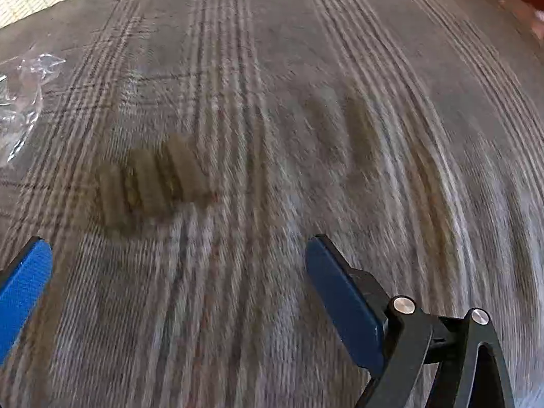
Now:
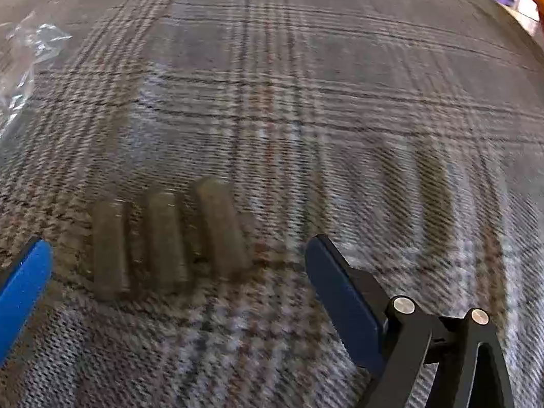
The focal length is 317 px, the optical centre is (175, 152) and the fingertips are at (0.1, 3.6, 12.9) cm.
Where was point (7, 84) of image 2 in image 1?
[21, 105]
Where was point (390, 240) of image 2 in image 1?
[320, 163]
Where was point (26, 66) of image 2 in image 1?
[35, 89]
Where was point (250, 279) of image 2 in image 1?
[212, 203]
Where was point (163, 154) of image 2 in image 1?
[145, 133]
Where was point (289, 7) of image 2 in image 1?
[238, 3]
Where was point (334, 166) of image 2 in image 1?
[271, 119]
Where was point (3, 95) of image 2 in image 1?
[21, 113]
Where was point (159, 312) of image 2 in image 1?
[151, 235]
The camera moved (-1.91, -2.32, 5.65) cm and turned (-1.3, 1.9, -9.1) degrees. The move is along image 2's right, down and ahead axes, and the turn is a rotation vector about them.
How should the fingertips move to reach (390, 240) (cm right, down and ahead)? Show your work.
In image 1: (320, 163)
Lens distortion: too large to triangulate
Depth ≈ 11.1 cm
Right of the camera ≈ 9.4 cm
Down from the camera ≈ 3.8 cm
From the fingertips = (right, down, depth) − fingertips = (9.4, 3.8, 11.1) − (0.1, 3.6, 12.9) = (9.3, 0.2, -1.8) cm
Between the fingers? no
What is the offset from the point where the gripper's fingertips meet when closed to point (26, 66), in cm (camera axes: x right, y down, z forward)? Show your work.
In image 1: (35, 89)
Lens distortion: too large to triangulate
Depth ≈ 18.9 cm
Right of the camera ≈ -9.9 cm
Down from the camera ≈ -5.7 cm
From the fingertips = (right, down, depth) − fingertips = (-9.9, -5.7, 18.9) − (0.1, 3.6, 12.9) = (-10.0, -9.3, 6.0) cm
Between the fingers? no
